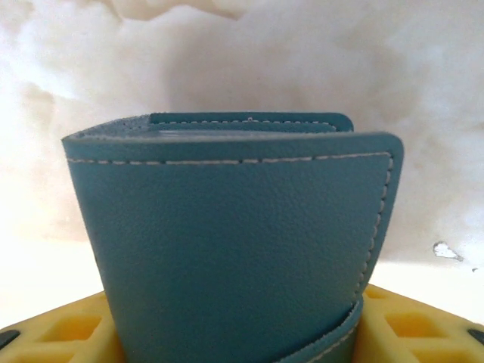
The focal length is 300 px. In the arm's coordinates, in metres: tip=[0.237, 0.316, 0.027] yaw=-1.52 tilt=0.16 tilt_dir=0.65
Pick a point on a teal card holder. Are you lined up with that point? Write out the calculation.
Teal card holder: pixel (234, 242)
Where the gripper would land: (248, 262)
Error right in the image ≈ 0.001 m
Error up in the image ≈ 0.036 m
Image right, in the arm's axes = (cos(yaw), sin(yaw)) = (cos(-1.52), sin(-1.52)) = (0.051, -0.999)
Image up, in the arm's axes = (-sin(yaw), cos(yaw)) = (0.999, 0.051)
Move = error right × image right + error up × image up = 0.001 × (0.051, -0.999) + 0.036 × (0.999, 0.051) = (0.036, 0.001) m
Target = tip + move = (0.237, 0.316) + (0.036, 0.001) = (0.273, 0.317) m
Distance to move = √(0.036² + 0.001²) = 0.036 m
Lined up (within 0.02 m)? 0.036 ≥ 0.02, so no
